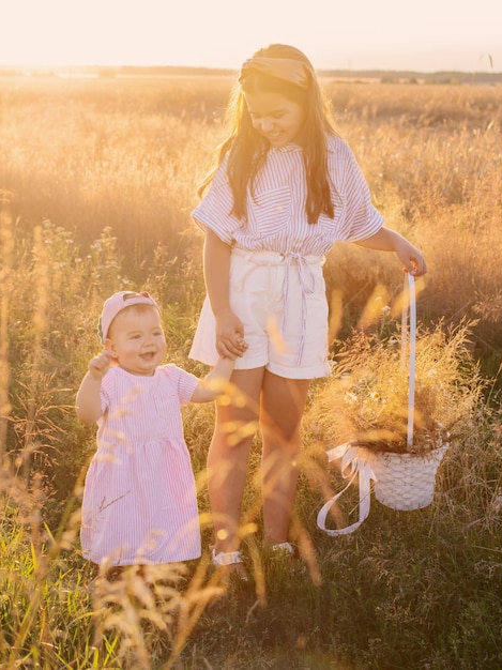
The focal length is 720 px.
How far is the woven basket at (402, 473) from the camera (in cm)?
300.8
